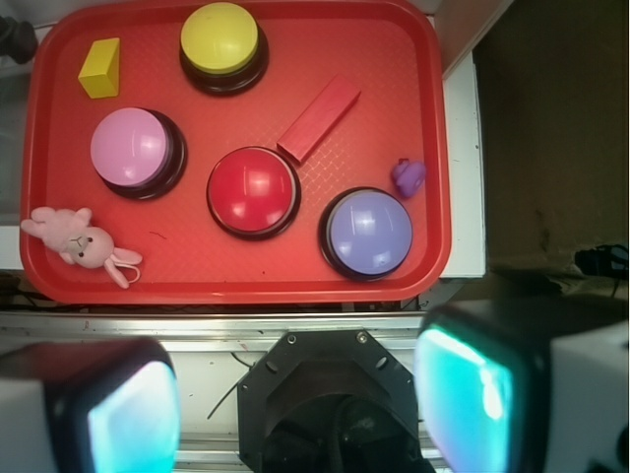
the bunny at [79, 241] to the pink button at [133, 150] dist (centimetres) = 9.2
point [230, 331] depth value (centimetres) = 28.8
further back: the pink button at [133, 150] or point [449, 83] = point [449, 83]
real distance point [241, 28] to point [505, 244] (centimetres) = 32.7
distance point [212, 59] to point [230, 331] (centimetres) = 24.2
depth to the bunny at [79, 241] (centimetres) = 27.1
